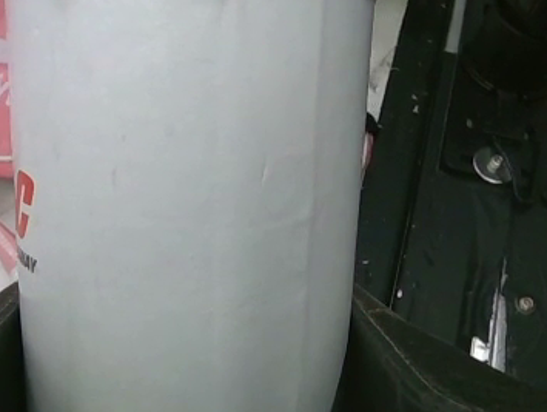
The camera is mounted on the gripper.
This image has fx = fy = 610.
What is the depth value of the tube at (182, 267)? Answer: It's roughly 85 millimeters from the lens.
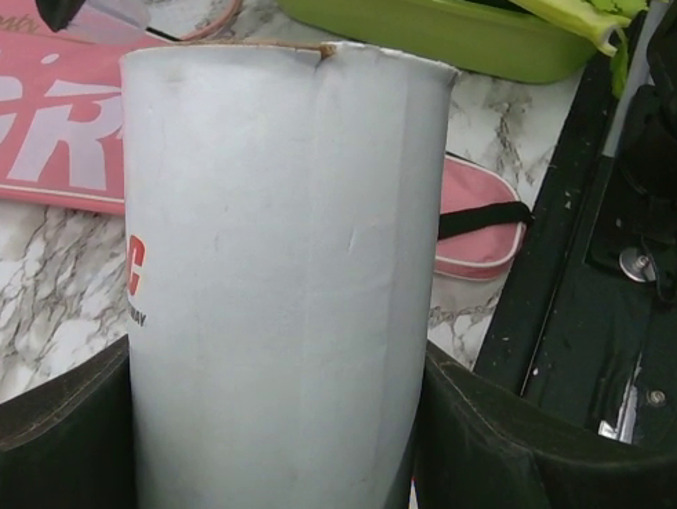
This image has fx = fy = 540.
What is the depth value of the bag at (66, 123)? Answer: It's roughly 420 millimeters from the lens.
